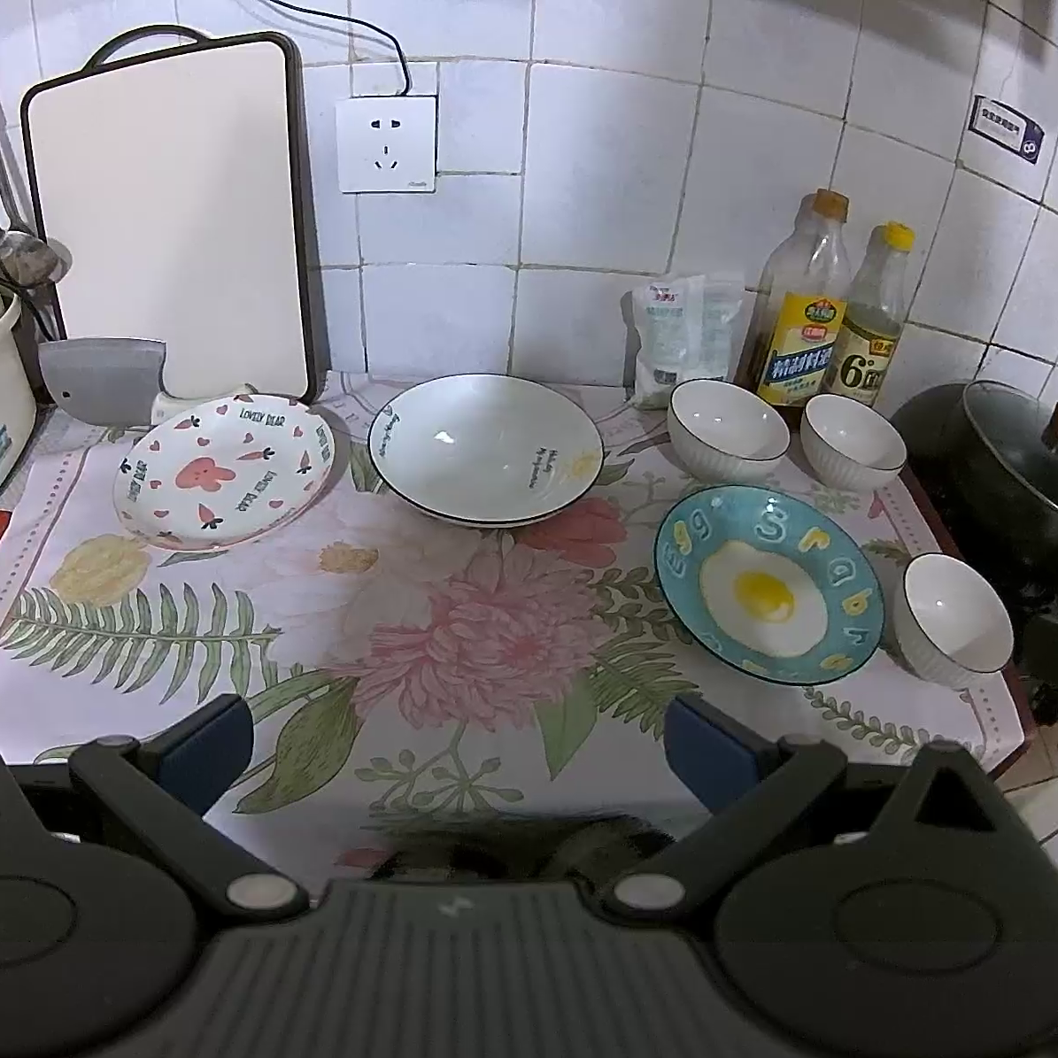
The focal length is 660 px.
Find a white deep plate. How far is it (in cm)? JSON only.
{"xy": [476, 449], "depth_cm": 59.2}
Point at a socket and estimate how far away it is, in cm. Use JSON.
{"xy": [382, 134], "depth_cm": 49.3}
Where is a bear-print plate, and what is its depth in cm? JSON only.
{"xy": [230, 469], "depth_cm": 57.6}
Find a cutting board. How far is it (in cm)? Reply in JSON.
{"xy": [166, 161], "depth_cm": 48.0}
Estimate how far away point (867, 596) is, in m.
0.46
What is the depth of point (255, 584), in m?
0.49
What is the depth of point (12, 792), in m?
0.07
